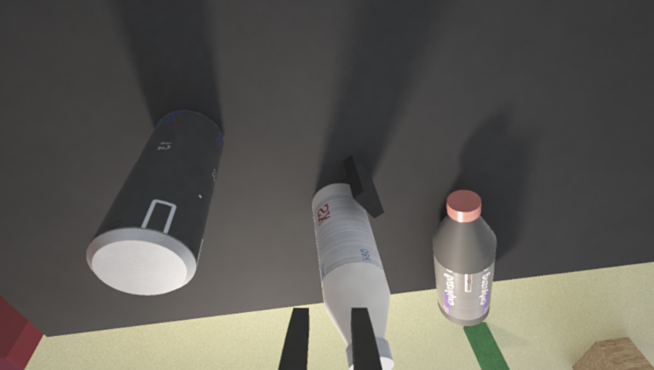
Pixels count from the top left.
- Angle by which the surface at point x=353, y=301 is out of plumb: 21 degrees
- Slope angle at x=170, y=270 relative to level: 0 degrees
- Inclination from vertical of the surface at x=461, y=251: 53 degrees
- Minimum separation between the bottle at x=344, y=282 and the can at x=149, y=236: 98 mm
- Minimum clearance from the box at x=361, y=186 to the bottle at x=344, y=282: 10 mm
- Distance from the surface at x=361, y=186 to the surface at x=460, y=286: 178 mm
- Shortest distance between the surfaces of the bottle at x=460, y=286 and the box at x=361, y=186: 71 mm
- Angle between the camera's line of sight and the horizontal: 51 degrees
